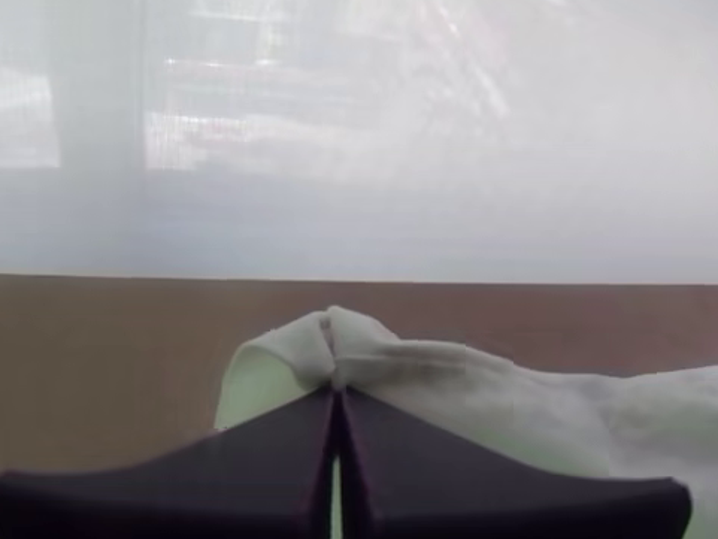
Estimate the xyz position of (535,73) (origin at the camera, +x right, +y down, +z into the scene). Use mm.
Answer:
(161, -176, 424)

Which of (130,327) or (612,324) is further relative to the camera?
(612,324)

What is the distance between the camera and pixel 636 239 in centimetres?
64.5

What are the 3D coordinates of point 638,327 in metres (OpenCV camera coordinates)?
(0.157, 0.033, 0.259)

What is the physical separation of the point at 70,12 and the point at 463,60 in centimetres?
31.3

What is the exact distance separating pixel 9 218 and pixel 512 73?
49.2cm

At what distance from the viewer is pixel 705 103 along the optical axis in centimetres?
47.1

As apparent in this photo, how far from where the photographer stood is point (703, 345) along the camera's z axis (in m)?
0.269

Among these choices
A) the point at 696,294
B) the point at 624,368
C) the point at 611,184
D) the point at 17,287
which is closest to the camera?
the point at 17,287

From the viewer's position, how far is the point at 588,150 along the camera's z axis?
0.508 meters

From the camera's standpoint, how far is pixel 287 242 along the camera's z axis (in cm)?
53.4

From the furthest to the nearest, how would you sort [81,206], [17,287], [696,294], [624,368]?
[81,206] → [696,294] → [624,368] → [17,287]

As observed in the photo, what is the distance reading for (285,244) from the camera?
1.752 feet

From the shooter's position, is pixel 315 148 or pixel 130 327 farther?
pixel 315 148

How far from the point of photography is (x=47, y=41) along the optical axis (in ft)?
0.987

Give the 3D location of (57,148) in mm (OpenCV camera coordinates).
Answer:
(-256, -104, 377)

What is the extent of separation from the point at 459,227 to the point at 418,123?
0.507 feet

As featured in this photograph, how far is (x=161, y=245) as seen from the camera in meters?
0.497

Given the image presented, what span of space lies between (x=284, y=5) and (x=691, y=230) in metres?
0.657

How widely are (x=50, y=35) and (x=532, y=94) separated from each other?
412mm

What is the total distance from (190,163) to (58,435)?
0.325 metres

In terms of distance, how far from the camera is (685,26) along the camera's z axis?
1.279ft

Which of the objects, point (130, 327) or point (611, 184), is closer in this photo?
point (130, 327)
